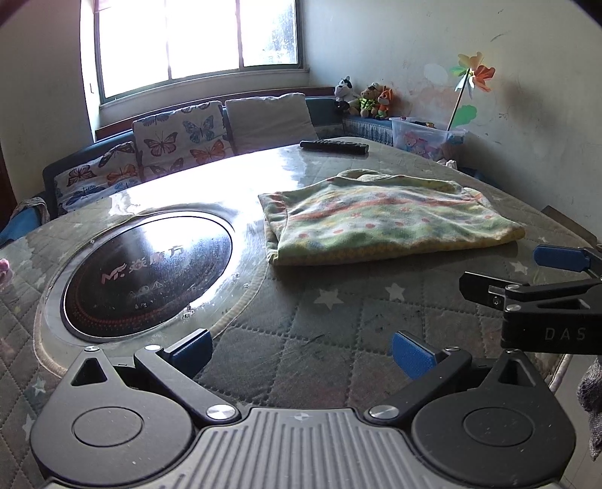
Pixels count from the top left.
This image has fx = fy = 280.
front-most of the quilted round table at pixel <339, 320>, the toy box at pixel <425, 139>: The quilted round table.
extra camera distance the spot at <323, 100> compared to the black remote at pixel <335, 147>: 1307mm.
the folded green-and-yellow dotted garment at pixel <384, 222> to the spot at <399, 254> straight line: 41mm.
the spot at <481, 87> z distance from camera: 1009mm.
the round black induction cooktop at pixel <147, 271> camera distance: 273mm.
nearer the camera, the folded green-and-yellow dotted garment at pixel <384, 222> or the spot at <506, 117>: The folded green-and-yellow dotted garment at pixel <384, 222>.
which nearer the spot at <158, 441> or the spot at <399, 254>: The spot at <158, 441>.
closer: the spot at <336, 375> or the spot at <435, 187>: The spot at <336, 375>.
